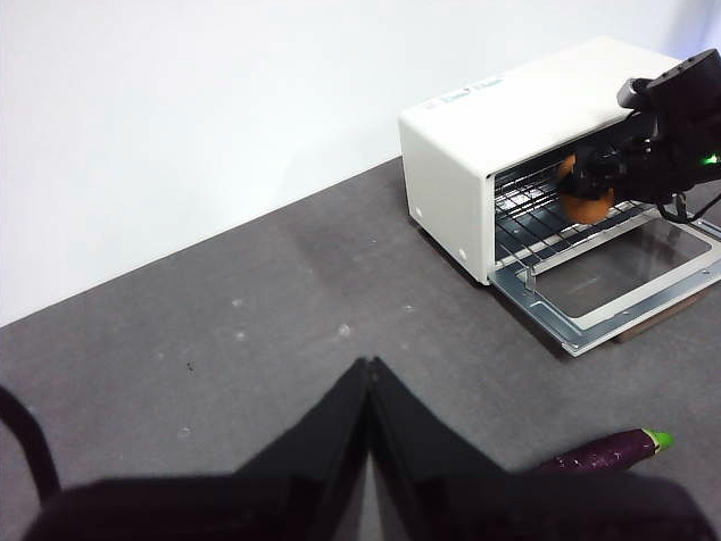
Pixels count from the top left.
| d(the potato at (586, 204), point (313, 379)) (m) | 0.400 |
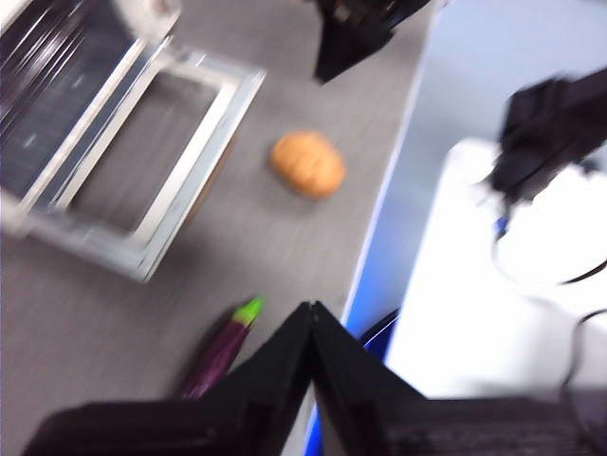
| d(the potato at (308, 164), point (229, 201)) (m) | 0.110 |
